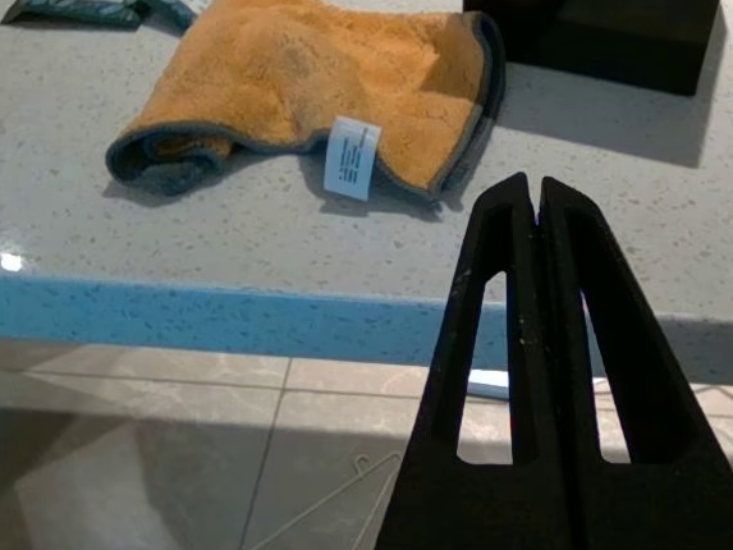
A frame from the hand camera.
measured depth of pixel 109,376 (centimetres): 147
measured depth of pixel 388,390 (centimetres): 140
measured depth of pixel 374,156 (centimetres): 36
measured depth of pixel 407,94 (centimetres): 43
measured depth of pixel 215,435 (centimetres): 138
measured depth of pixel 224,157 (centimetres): 39
